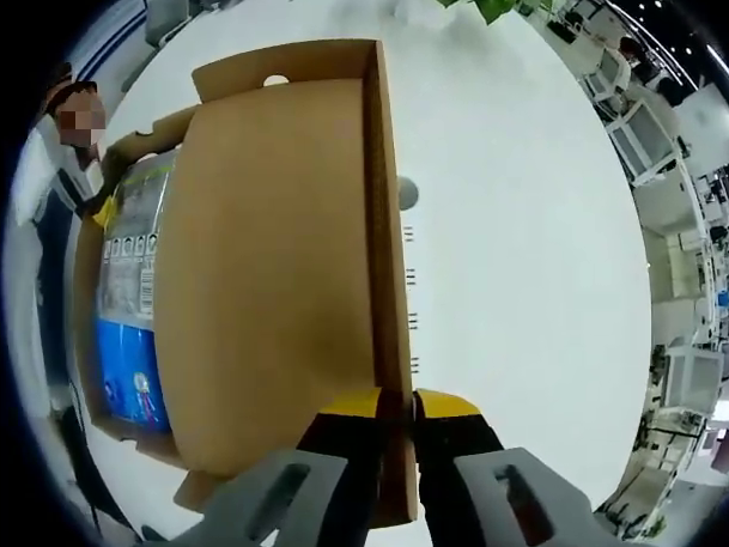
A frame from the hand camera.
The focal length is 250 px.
The picture puts point (254, 329) at a depth of 15 cm.
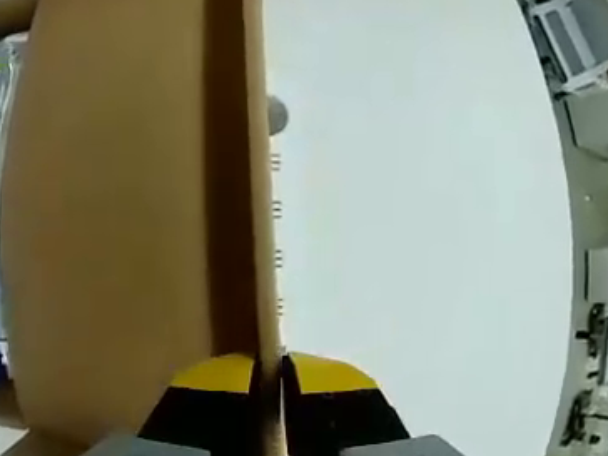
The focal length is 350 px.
The picture puts point (32, 152) at a depth of 14 cm.
